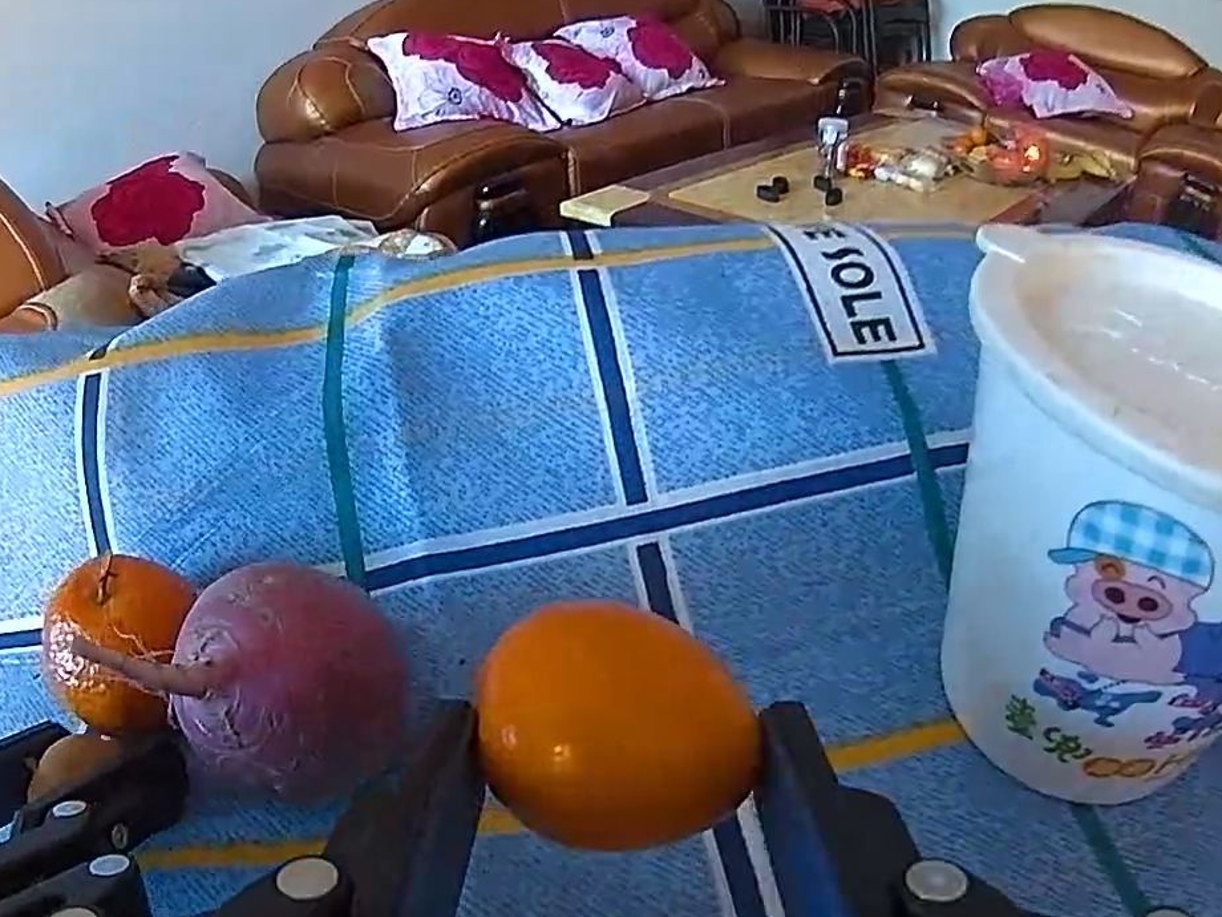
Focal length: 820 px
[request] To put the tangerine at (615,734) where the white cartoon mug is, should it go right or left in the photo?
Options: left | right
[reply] right
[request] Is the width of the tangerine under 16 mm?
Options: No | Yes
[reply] No
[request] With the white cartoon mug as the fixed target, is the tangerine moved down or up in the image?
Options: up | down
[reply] up
